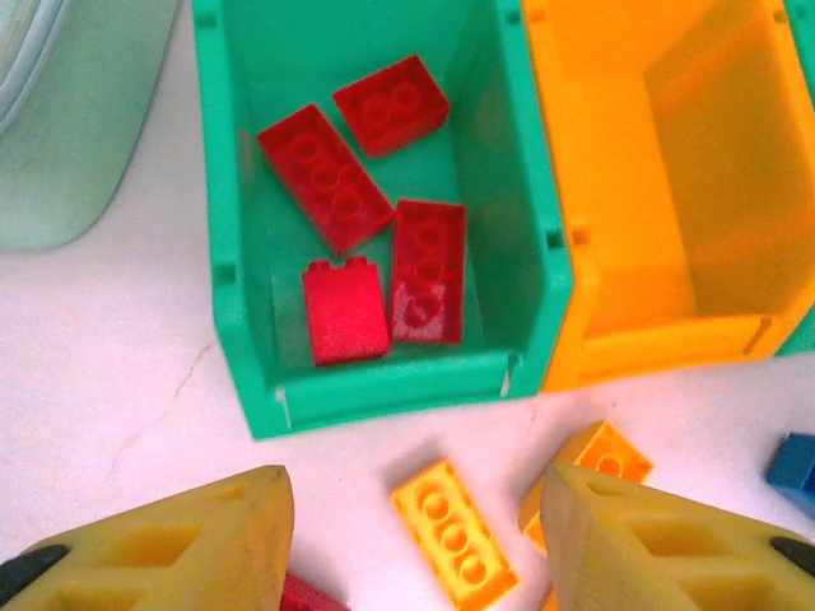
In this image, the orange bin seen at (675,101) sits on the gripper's right.
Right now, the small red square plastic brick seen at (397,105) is 190 mm from the gripper tips.
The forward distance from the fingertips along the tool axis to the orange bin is 218 mm.
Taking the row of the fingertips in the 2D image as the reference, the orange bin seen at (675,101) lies above it.
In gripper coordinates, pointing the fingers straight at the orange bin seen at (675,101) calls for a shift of 140 mm right and 55 mm up.
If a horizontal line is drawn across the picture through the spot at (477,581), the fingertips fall above it.
